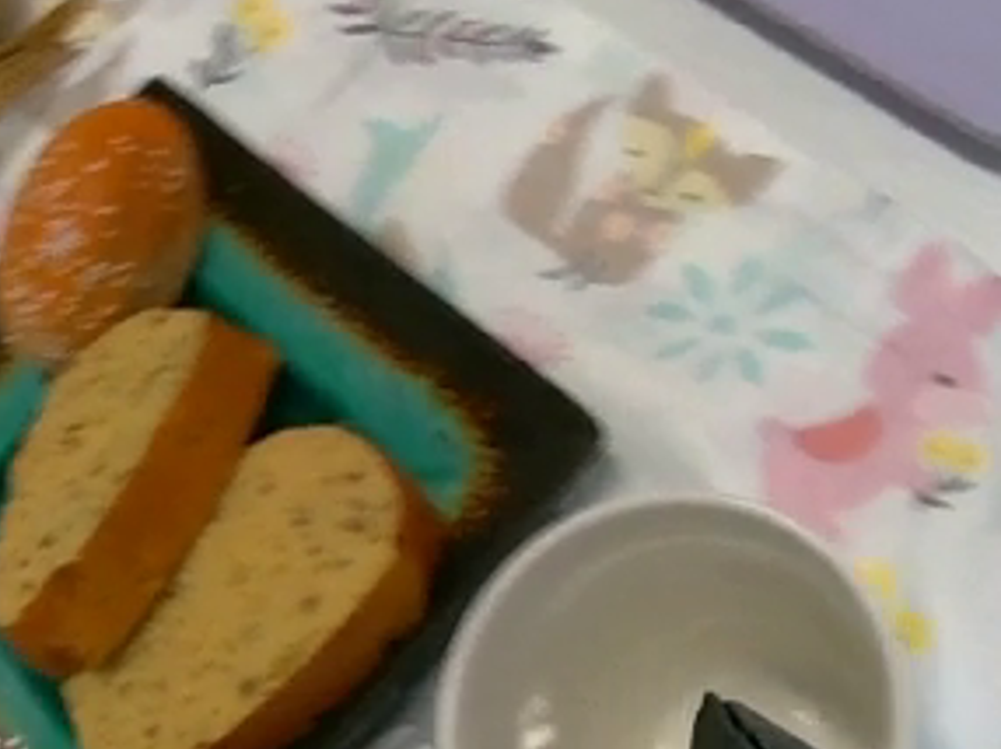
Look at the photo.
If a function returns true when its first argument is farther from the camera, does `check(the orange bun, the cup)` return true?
Yes

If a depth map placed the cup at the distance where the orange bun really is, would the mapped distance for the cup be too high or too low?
Too high

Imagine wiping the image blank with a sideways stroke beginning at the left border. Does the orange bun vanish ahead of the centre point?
Yes

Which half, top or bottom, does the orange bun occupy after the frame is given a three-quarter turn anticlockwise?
Top

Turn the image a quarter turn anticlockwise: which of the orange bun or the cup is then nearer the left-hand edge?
The orange bun

